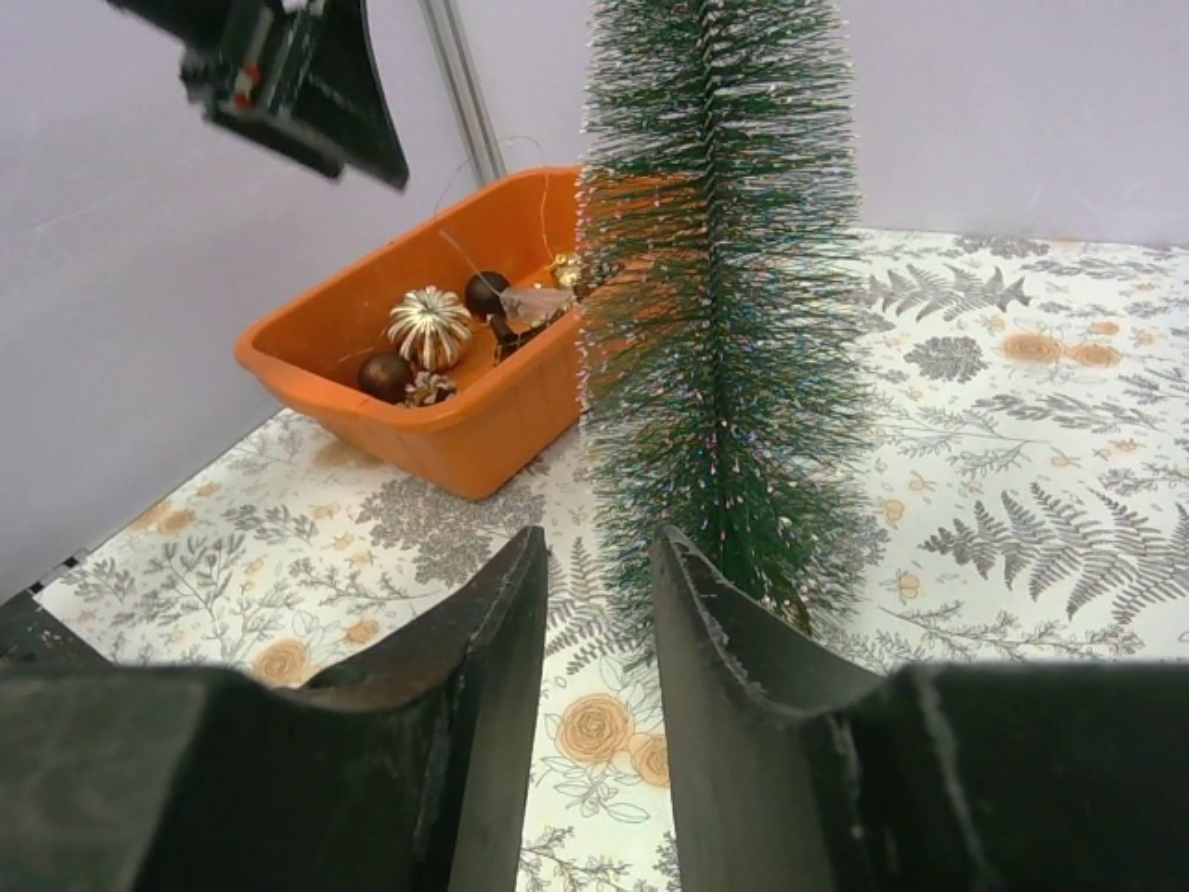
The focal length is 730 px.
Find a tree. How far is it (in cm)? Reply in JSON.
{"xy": [725, 391], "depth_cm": 30.0}
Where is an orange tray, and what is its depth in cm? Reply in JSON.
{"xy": [469, 445], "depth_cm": 47.7}
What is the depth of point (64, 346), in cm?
62.0
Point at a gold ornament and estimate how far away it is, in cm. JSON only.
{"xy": [431, 320], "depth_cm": 63.9}
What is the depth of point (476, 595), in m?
0.104
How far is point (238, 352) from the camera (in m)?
0.576
